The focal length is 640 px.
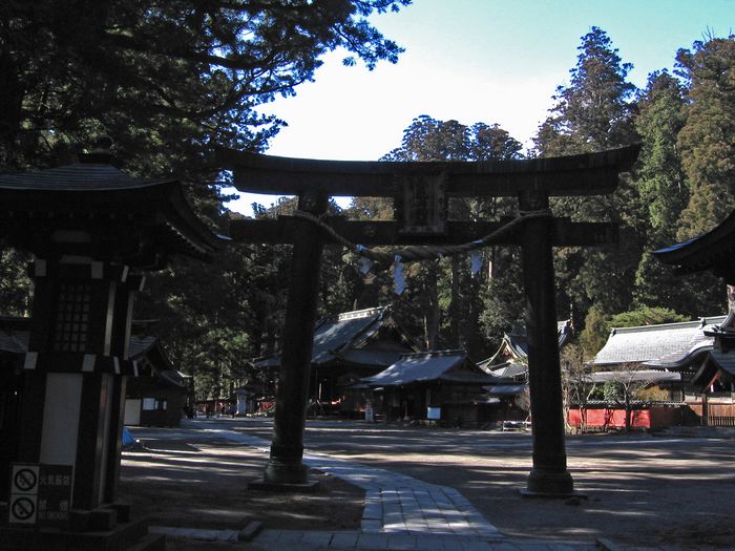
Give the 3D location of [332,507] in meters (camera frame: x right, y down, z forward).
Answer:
(-0.49, 3.26, 9.05)

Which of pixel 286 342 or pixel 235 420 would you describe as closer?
pixel 286 342

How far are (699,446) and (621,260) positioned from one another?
108 ft

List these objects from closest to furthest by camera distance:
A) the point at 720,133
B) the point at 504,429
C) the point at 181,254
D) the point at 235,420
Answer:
the point at 181,254 < the point at 504,429 < the point at 235,420 < the point at 720,133

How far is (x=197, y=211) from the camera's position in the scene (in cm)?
2062

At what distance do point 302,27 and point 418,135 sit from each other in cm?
5230

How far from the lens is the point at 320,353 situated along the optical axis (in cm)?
4719

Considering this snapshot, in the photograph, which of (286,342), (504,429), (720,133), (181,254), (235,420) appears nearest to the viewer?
(181,254)

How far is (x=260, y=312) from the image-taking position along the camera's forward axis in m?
59.0

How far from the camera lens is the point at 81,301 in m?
6.73

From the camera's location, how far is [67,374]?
651cm

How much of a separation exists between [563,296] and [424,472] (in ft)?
163

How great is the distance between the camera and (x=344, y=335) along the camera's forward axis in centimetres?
4856

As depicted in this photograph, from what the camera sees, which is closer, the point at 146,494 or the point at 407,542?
the point at 407,542

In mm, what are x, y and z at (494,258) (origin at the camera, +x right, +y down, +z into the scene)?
(12318, -1636, 62625)

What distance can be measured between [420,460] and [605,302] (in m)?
41.4

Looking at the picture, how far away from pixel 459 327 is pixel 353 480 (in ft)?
167

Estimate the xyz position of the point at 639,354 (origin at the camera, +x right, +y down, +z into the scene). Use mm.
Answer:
(18174, 5253, 42906)

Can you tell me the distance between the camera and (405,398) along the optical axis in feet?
132

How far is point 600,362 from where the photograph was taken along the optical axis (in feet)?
146

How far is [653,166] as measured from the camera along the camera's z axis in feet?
185

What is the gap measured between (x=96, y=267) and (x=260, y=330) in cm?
5300

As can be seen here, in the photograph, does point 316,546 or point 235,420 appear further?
point 235,420
